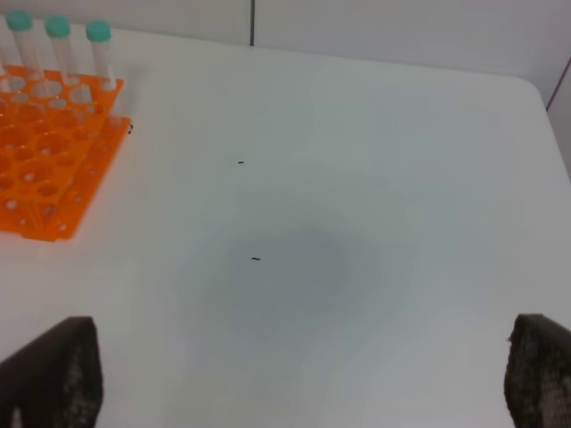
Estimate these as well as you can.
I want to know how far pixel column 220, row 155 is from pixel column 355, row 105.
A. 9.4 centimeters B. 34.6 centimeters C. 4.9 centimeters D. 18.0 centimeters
D
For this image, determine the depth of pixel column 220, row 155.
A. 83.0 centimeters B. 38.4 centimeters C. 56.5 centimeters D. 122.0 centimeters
C
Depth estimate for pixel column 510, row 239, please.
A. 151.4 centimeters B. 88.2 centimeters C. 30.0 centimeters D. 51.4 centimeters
D
